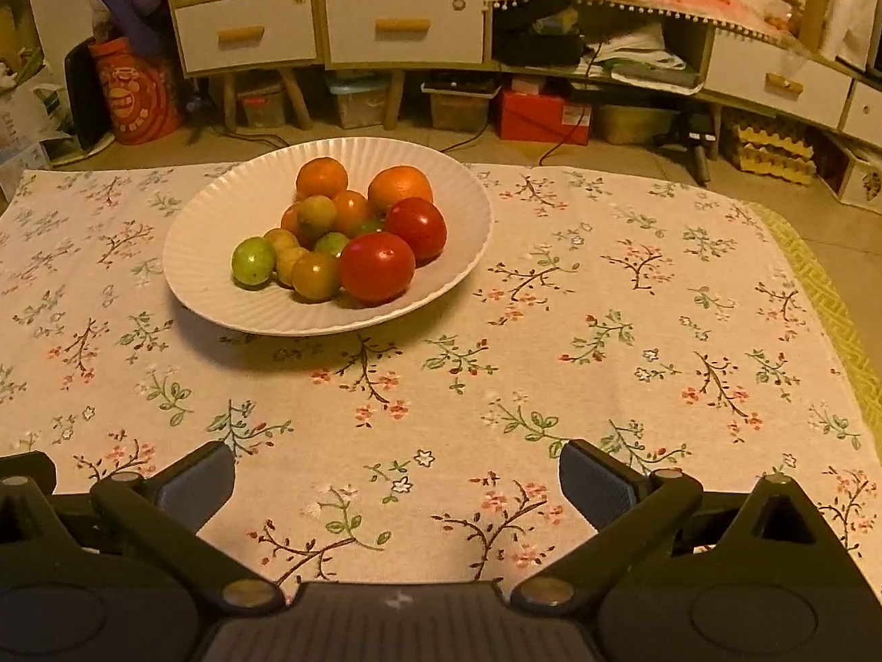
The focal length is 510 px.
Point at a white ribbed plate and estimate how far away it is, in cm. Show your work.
Position in the image: (210, 245)
Edge pixels: (163, 268), (493, 205)
Size in pixels = sqrt((493 - 163)^2 + (268 - 205)^2) = 336 px
Real size: about 20.7 cm
Depth = focal length * real size / size in pixels = 510 * 20.7 / 336 = 31.4 cm
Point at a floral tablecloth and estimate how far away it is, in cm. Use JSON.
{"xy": [604, 341], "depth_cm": 27.2}
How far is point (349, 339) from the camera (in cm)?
28.5
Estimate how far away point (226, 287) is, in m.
0.29
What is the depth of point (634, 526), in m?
0.07
